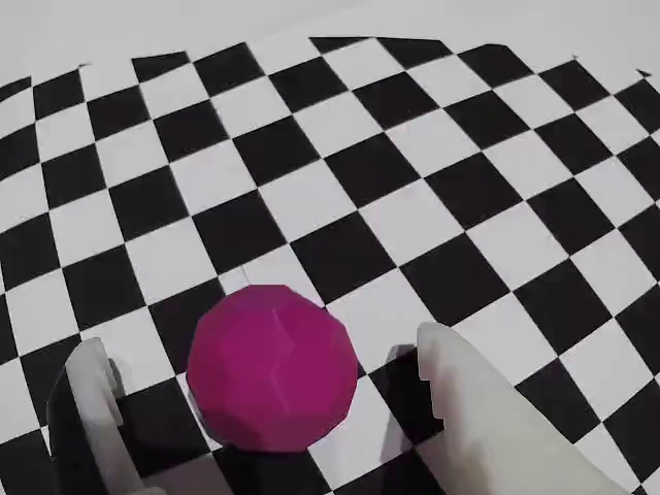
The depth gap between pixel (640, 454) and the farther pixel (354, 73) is 62 mm.
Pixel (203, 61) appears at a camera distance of 176 mm.
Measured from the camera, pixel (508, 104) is 168 mm away.
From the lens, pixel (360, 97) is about 168 mm away.
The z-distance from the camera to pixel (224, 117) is 163 mm.
